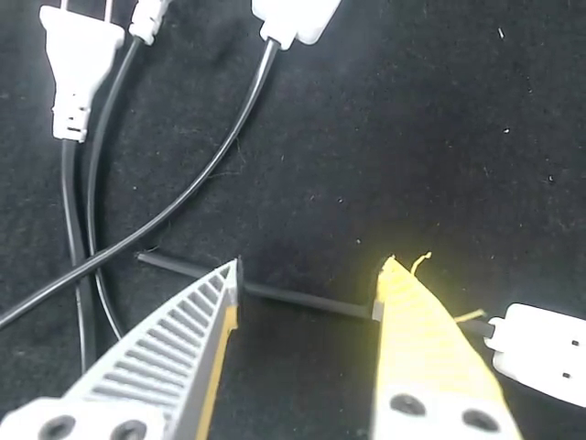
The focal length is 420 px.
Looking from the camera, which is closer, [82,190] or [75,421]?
[75,421]

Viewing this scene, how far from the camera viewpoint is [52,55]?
133 mm

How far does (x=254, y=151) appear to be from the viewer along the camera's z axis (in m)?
0.154

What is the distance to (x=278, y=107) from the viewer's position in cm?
15.7

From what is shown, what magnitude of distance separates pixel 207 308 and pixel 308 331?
54 mm

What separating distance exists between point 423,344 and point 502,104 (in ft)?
0.413

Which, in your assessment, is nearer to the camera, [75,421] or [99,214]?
[75,421]

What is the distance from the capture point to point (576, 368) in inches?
5.80

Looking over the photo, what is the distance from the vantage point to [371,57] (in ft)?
0.545

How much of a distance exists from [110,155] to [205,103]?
3.8 centimetres

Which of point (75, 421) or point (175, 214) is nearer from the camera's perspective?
point (75, 421)

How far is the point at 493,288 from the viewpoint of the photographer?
0.167 metres

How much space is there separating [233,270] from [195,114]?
0.061 meters

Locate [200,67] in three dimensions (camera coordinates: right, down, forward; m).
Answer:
(-0.030, -0.053, 0.152)

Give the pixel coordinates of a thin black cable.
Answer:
(301, 300)

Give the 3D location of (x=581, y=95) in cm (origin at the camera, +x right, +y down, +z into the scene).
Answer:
(13.2, -5.2, 18.3)

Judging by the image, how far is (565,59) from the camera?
0.183 m

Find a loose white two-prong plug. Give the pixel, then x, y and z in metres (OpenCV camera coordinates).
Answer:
(79, 55), at (-0.065, -0.050, 0.134)

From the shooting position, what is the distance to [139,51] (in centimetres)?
14.6
